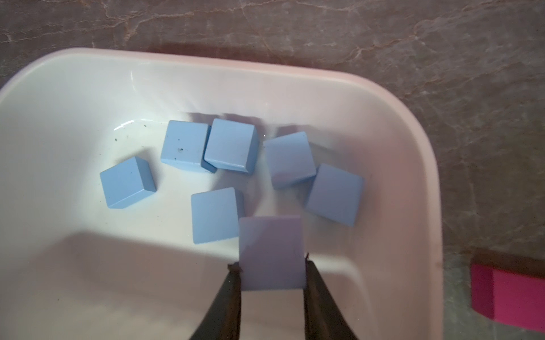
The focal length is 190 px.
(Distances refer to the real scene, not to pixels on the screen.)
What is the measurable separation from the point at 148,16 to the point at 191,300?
257 mm

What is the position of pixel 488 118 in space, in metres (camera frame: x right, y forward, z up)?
(0.181, 0.157, 0.037)

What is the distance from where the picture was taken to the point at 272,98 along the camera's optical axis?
4.72 inches

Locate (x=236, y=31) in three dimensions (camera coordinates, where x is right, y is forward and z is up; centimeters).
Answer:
(-3.3, 19.0, 12.5)

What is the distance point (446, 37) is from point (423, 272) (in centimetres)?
20.3

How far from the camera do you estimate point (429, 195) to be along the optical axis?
0.280 feet

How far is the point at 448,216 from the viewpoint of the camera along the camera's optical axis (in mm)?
144

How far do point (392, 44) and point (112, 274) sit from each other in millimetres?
299

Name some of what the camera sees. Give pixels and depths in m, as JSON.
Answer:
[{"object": "white tub", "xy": [88, 74], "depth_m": 0.123}, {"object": "light blue building block", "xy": [272, 250], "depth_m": 0.088}]

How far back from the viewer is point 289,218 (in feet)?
0.295

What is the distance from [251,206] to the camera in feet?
0.497

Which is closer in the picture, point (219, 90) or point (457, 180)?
point (219, 90)

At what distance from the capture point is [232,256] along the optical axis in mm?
145

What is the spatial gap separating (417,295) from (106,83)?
210mm

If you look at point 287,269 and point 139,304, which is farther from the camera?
point 139,304

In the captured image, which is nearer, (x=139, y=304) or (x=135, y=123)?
(x=139, y=304)

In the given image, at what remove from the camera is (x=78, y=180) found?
6.04 inches

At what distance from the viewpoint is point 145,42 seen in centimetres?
19.5
